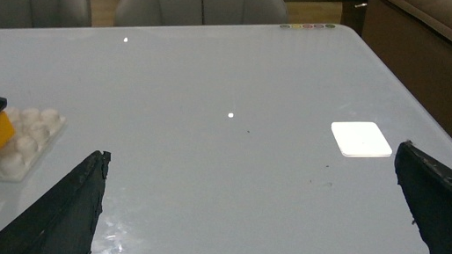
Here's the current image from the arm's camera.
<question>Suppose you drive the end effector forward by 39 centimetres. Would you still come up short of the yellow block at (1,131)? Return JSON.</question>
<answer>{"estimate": false}</answer>
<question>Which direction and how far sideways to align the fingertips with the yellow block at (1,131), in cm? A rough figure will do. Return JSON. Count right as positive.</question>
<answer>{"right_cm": -27}</answer>
